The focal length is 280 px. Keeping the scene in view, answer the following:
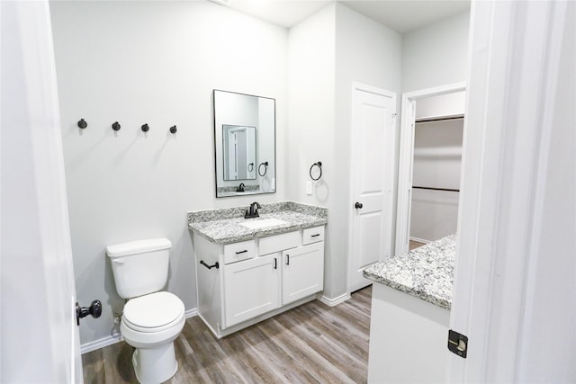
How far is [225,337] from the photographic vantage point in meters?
2.22

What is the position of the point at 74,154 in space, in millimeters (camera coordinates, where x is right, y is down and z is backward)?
(-1451, -257, -1932)

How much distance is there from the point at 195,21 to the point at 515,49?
8.09 feet

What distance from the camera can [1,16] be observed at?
24 cm

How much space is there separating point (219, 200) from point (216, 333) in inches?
43.3

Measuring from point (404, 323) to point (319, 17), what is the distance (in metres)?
2.59

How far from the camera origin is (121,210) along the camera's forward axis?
2.13 m

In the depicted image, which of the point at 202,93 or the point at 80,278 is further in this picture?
the point at 202,93

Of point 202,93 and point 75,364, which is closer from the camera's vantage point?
point 75,364

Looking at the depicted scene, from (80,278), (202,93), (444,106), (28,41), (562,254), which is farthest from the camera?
(444,106)

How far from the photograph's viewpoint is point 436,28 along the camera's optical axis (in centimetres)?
287

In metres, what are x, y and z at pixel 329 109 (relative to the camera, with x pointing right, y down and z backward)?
(0.38, -0.76, -2.61)

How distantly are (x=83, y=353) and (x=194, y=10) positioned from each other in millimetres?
2760

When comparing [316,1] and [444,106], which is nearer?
[316,1]

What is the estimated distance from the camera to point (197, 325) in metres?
2.38

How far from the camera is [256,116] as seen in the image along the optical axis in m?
2.77

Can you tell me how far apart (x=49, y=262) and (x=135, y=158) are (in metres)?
2.05

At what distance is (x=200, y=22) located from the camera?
2373mm

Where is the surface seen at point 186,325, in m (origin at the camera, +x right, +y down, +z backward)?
(-0.85, 1.12, -2.39)

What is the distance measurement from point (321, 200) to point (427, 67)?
1795mm

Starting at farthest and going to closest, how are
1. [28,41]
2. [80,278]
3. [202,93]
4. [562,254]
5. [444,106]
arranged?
[444,106], [202,93], [80,278], [562,254], [28,41]

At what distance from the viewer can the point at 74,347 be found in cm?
67

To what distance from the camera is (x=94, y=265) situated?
205cm
